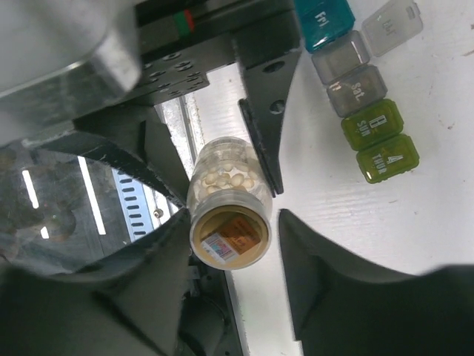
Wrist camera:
Do you know how far the fingertips are from the containers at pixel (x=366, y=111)? Give it in centimetres. Leave out the unit. 14.0
